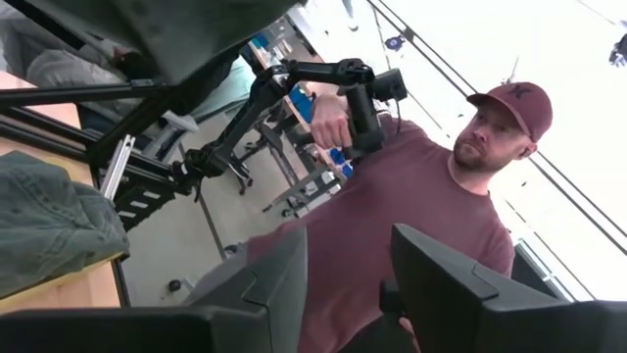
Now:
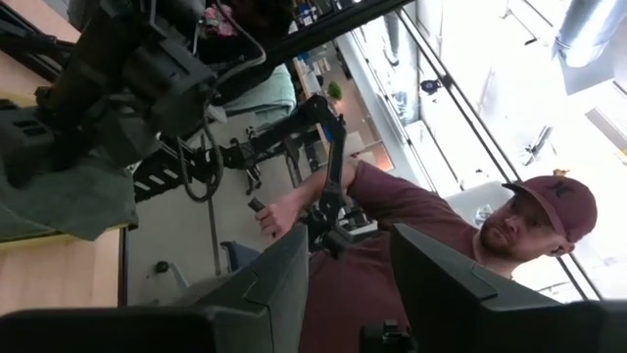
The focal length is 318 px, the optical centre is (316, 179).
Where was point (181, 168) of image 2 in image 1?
[161, 187]
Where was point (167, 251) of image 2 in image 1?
[175, 268]
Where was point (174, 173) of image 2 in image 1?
[155, 193]
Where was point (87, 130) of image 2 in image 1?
moved
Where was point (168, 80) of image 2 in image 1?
moved
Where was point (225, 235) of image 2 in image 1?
[229, 239]
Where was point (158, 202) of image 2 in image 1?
[154, 224]
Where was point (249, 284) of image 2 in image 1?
on the gripper
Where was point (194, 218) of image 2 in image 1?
[194, 230]
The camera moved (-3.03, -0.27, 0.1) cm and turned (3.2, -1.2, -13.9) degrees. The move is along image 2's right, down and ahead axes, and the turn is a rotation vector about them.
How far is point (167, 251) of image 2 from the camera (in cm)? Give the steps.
Same point in image 1: (175, 268)
Lens distortion: small
With the camera's turn undone = (175, 268) rotated by (-3.2, 1.2, 13.9) degrees = (162, 250)
Shift in x = 162 - 167 = -5 px, too small to triangulate
Depth by eye ≈ 194.7 cm
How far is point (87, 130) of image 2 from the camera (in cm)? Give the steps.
Same point in image 1: it moved, so can't triangulate
Depth by eye ≈ 32.2 cm
